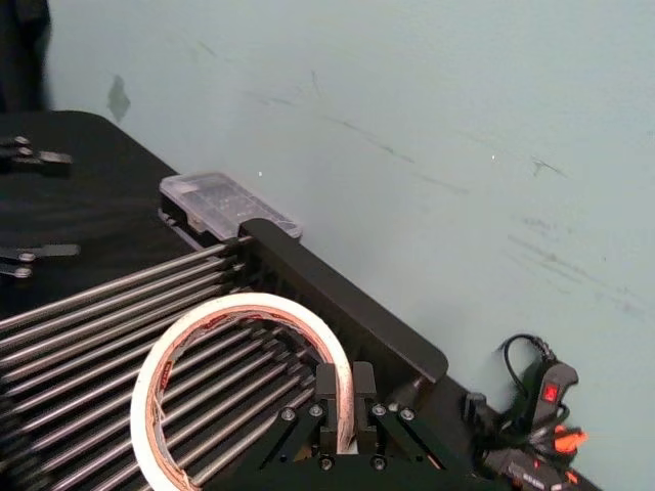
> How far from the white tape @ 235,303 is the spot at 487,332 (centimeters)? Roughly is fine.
~26 centimeters
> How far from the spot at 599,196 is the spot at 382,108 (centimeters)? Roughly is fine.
~19 centimeters
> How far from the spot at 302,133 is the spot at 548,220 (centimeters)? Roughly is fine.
~26 centimeters
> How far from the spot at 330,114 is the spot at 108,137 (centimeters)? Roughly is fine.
~44 centimeters
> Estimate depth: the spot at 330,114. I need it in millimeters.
~402 millimeters
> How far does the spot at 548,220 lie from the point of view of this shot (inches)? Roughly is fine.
~12 inches
